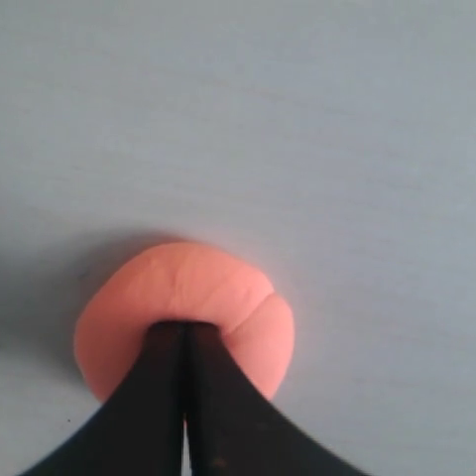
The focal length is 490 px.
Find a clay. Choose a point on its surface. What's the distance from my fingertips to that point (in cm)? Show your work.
Where the fingertips would meet: pixel (186, 355), depth ≈ 12.0 cm
Clay: pixel (191, 292), depth ≈ 11.0 cm
Forward = object depth − fingertip depth = 11.0 − 12.0 = -1.0 cm
Right of the fingertips ≈ 0.1 cm
Down from the fingertips ≈ -1.7 cm
Total distance = √(forward² + right² + down²) = √((-1.0)² + 0.1² + (-1.7)²) = 2.0 cm
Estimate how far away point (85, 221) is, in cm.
11.7
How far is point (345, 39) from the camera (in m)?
0.104
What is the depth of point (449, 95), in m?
0.107
